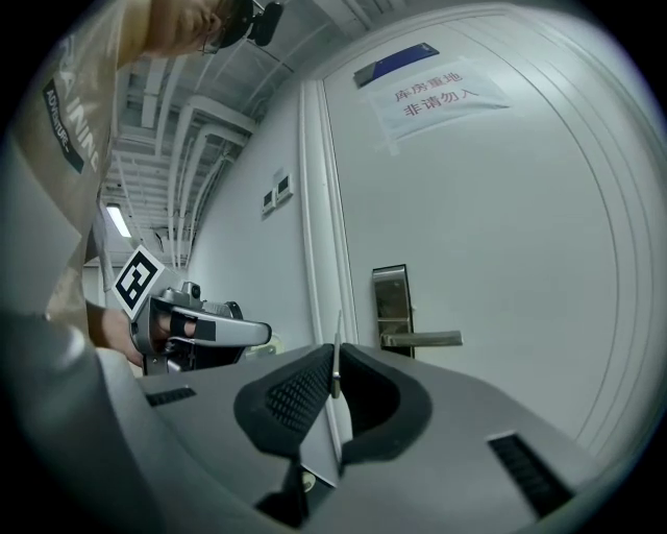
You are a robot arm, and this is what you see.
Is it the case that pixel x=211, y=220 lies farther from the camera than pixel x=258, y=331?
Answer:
yes
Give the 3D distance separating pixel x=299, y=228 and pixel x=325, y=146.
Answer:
About 0.270m apart.
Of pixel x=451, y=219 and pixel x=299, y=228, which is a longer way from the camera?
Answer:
Pixel x=299, y=228 is the farther one.
